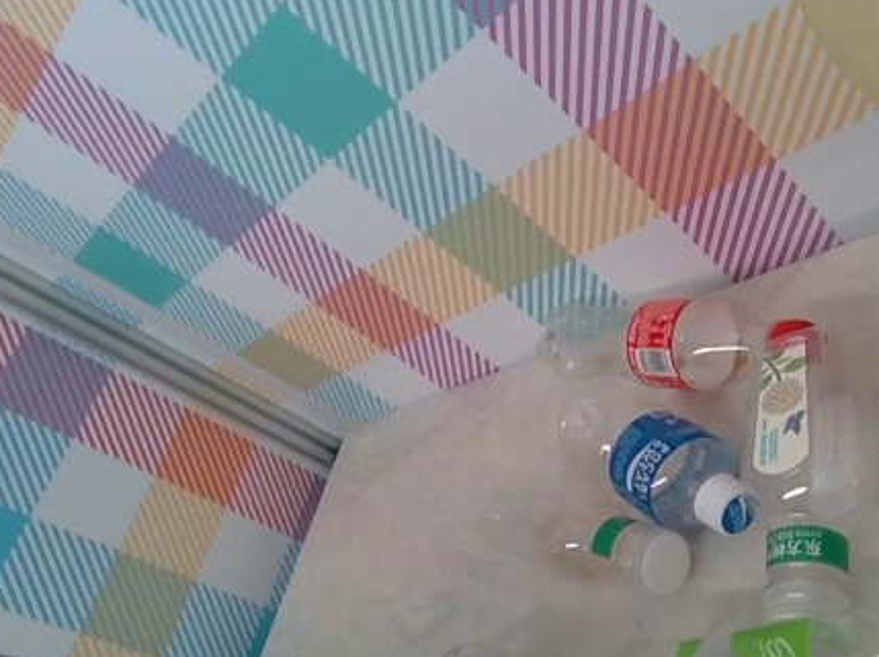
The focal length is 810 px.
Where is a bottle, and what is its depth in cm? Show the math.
Pixel: (685, 344)
Endpoints: (644, 303), (644, 383)
Size in the image = 383 - 303 = 80 px
Real size ≈ 5.4 cm
Distance = focal length · real size / size in the image = 810 · 5.4 / 80 = 54.7 cm
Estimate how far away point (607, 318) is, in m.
0.658
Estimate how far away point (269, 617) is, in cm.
92.7
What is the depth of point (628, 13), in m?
0.438
